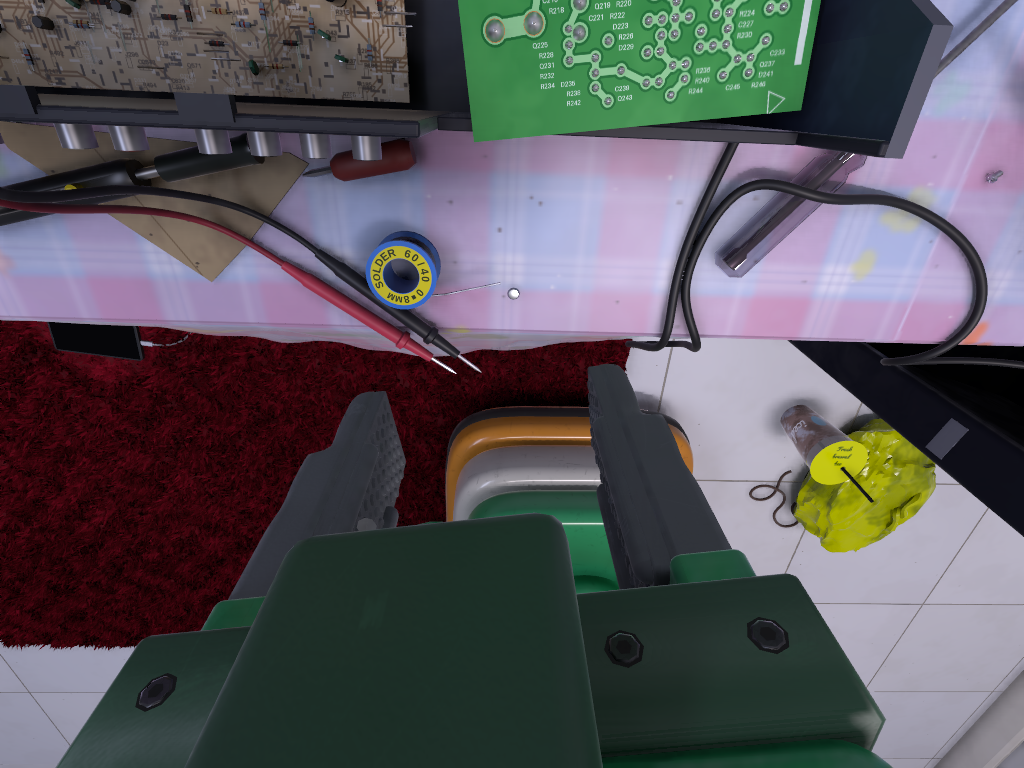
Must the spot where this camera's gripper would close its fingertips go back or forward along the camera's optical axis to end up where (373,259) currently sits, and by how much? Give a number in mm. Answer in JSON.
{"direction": "forward", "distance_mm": 94}

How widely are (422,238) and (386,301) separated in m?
0.039

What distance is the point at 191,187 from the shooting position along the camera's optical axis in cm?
25.2

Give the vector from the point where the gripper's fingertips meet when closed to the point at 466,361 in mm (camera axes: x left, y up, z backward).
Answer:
(21, 24, -140)

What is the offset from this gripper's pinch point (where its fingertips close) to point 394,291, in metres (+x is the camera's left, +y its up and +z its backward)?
(0.055, 0.058, -0.102)

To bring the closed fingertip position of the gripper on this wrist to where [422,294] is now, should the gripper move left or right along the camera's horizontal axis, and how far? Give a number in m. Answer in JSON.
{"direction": "left", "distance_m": 0.040}

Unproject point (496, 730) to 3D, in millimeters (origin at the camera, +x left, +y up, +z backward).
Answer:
(1, -25, -36)

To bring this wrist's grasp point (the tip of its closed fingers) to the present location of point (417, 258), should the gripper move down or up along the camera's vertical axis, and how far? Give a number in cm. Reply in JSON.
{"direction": "up", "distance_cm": 7.3}

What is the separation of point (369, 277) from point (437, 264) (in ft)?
0.126

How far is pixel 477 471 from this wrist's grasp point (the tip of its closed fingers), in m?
0.659

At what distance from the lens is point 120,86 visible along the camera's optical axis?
21.3cm

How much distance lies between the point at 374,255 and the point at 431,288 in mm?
32

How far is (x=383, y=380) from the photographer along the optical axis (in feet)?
3.092

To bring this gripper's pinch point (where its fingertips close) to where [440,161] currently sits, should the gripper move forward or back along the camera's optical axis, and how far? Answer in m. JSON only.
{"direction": "forward", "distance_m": 0.093}

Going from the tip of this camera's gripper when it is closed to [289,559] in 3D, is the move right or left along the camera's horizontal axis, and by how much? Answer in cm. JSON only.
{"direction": "left", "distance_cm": 1.8}

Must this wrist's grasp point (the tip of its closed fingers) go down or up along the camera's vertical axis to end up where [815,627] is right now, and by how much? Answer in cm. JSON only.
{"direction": "down", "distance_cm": 2.0}

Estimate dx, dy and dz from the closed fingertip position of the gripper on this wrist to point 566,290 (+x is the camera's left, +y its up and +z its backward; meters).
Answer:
(-0.037, 0.063, -0.127)

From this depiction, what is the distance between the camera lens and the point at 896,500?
3.243 ft

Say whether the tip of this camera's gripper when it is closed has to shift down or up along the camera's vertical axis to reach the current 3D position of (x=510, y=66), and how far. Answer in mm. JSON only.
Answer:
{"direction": "up", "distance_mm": 108}

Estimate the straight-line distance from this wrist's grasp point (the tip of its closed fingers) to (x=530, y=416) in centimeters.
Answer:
72.4
